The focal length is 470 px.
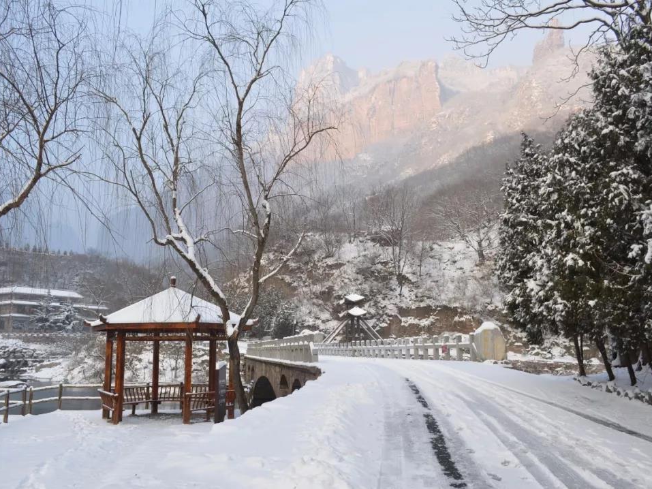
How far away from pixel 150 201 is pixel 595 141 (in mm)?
10207

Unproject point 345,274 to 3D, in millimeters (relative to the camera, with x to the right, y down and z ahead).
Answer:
(2515, 3898, 61092)

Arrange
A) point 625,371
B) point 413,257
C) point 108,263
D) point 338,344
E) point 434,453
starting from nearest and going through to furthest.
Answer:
point 434,453 → point 108,263 → point 625,371 → point 338,344 → point 413,257

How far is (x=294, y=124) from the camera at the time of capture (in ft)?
42.0

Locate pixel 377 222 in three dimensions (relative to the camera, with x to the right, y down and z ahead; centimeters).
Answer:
(721, -315, 6741)

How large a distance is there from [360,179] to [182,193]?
10.5m

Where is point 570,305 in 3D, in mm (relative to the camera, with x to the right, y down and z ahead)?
(5543, 1382, 10931)

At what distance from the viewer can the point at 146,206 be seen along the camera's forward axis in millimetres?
11395

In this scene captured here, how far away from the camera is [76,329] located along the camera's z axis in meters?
57.8

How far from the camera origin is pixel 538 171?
16.8 meters

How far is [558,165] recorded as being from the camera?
39.1 feet

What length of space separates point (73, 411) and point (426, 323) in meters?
39.9

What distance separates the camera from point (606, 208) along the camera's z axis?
9515 mm

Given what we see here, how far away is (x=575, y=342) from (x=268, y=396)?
24.2 metres

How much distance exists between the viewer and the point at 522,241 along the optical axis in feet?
53.7

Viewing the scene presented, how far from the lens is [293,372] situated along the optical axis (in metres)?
20.0

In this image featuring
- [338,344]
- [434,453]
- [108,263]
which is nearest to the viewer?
[434,453]

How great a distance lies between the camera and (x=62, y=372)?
4604 centimetres

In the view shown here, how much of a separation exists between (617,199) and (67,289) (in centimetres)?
1300

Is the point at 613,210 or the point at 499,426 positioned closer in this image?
the point at 499,426

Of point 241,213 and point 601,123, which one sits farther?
point 241,213

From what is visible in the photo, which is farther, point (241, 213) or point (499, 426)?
point (241, 213)

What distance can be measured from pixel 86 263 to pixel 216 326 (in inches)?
259
